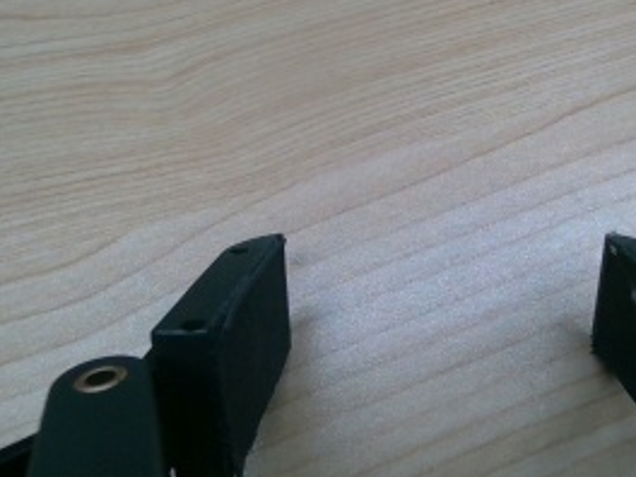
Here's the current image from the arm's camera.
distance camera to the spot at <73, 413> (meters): 0.06
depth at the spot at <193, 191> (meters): 0.14
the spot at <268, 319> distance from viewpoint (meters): 0.08
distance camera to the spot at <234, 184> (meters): 0.14
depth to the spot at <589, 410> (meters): 0.10
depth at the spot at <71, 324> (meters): 0.12
